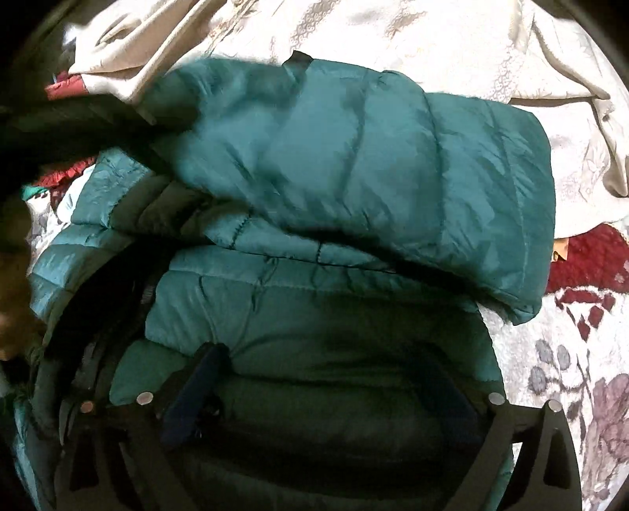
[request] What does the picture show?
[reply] A close view over black gripper jaws of a green padded jacket being folded or lying folded on floral fabric.
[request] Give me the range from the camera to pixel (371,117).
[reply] I'd say 11 cm.
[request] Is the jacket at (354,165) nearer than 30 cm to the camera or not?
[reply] Yes
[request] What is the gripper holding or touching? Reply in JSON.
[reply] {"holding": null, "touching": "possibly the green quilted jacket, but contact is unclear"}
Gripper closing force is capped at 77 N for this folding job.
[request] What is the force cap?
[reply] 77 N
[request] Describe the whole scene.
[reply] A dark green quilted jacket lies partly folded on a surface covered with white, red and grey floral fabric. Cream patterned cloth is bunched up behind it. Black gripper parts show along the bottom, and a blurry dark shape reaches in from the left.
